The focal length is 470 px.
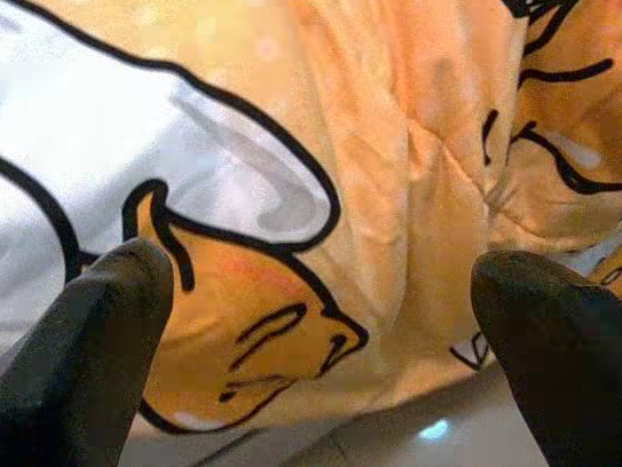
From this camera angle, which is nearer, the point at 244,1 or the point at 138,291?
the point at 138,291

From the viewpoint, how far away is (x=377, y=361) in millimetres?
289

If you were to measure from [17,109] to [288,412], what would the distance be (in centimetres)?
20.6

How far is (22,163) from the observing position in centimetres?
16.8

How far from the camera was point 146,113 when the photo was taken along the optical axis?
0.612 ft

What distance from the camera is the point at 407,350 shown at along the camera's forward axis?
1.075 ft

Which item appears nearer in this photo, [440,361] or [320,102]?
[320,102]

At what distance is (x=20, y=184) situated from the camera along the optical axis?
0.166 m

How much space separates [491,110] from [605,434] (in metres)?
0.210

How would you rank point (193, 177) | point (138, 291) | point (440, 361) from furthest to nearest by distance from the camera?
point (440, 361) → point (193, 177) → point (138, 291)

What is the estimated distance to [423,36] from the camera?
9.07 inches

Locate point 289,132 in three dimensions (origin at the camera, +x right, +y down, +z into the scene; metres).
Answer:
(-0.010, -0.045, 0.206)

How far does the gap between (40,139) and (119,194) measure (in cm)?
3.6

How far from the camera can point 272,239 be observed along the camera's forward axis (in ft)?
0.686

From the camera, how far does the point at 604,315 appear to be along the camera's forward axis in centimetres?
7.2

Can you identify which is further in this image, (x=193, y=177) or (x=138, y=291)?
(x=193, y=177)

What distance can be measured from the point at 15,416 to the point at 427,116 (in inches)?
8.72

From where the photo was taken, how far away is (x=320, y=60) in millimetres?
216

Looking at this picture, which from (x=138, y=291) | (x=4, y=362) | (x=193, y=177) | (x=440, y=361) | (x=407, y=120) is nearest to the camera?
(x=4, y=362)

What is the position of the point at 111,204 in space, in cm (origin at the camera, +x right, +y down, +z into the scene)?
(-7.9, -1.1, 17.9)

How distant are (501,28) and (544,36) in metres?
0.029

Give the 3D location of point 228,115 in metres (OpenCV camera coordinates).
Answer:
(-0.036, -0.051, 0.197)

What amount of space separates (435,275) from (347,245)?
8.5 cm
